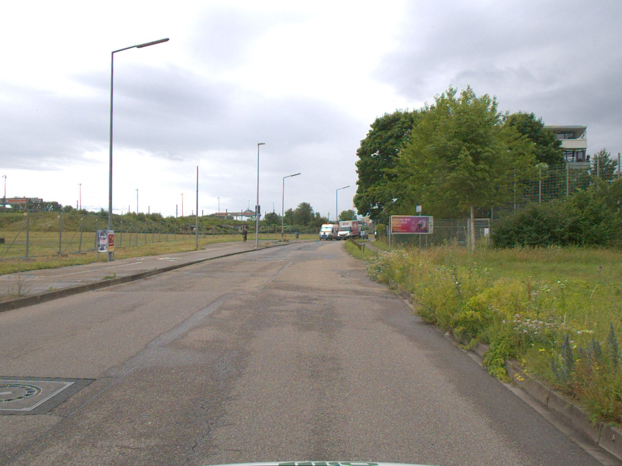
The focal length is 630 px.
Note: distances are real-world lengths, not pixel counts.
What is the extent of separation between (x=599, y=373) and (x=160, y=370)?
162 inches

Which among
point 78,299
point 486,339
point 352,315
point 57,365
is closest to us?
point 57,365

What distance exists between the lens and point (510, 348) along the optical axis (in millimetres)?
7154

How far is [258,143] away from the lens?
55.1 meters

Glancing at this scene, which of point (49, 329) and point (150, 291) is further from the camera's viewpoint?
point (150, 291)

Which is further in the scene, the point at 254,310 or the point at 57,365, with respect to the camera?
the point at 254,310

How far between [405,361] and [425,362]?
243 millimetres

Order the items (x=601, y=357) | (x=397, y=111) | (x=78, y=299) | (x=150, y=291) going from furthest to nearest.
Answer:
(x=397, y=111), (x=150, y=291), (x=78, y=299), (x=601, y=357)

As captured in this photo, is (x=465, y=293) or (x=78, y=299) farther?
(x=78, y=299)

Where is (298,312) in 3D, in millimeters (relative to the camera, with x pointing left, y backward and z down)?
(227, -11388, 1379)

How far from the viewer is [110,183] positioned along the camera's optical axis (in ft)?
84.6

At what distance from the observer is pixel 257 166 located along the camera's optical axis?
55080 millimetres

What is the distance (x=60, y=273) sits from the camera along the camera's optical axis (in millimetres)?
18081

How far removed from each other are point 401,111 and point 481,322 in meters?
64.6

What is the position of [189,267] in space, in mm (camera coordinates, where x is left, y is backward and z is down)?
(4616, -23753, 1253)

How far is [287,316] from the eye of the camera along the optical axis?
10.8 meters

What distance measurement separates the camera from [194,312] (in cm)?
1101

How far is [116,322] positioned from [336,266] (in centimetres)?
1554

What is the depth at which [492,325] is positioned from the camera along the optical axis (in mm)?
8241

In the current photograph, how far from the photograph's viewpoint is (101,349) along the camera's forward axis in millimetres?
7600

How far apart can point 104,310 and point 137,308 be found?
62 cm

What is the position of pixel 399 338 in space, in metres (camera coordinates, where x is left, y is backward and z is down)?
(-1.23, -8.82, 1.41)

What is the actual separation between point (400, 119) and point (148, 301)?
191ft
